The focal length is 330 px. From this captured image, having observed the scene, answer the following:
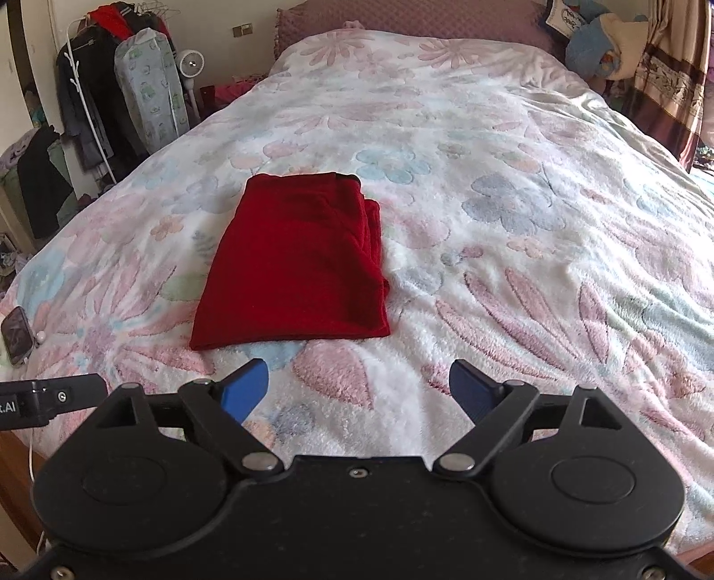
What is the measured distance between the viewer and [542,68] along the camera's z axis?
116.6cm

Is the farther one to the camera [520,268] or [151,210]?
[151,210]

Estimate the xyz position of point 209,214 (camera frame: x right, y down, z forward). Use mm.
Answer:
(-270, -131, 547)

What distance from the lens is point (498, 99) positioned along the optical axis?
37.30 inches

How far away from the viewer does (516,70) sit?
1187mm

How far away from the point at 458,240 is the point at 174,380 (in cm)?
40.7

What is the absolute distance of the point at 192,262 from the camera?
17.79 inches

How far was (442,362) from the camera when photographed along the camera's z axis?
31.5 cm

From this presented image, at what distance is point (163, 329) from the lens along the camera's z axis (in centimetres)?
36.3

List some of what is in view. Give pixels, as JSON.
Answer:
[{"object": "clothes rack", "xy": [98, 89]}]

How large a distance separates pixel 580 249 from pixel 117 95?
7.509 ft

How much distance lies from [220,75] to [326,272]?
2.578 metres

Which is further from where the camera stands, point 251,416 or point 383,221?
point 383,221

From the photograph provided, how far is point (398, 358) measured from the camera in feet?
1.057

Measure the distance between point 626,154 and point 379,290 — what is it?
874mm

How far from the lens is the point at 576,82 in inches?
45.05

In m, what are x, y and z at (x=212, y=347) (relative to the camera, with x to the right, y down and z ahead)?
(-0.164, 0.068, 0.343)

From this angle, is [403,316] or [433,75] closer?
[403,316]
